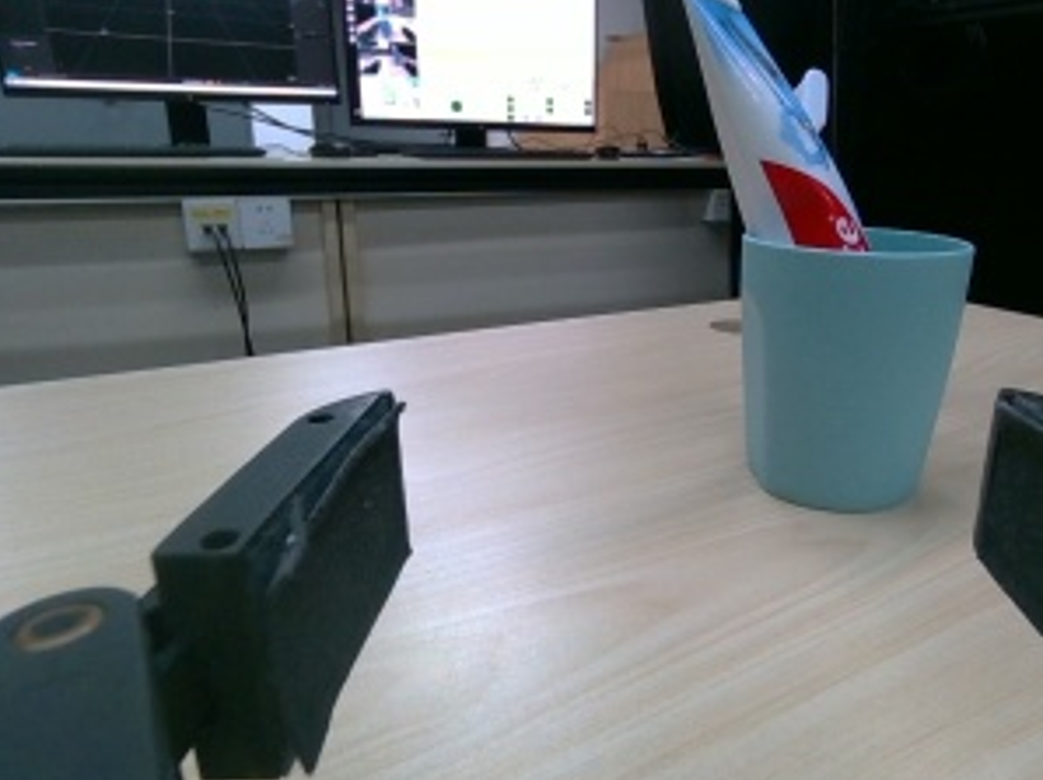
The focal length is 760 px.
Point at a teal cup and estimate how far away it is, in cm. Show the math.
Pixel: (848, 316)
Edge pixels: (743, 369), (950, 369)
Apparent span = 950 - 743 = 207 px
Real span ≈ 7.6 cm
Distance from the camera = focal length · real span / apparent span = 760 · 7.6 / 207 = 27.9 cm
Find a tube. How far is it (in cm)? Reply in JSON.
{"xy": [799, 211], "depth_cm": 29.5}
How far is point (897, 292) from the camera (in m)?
0.259
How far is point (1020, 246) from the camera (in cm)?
134.1
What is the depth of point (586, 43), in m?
1.843
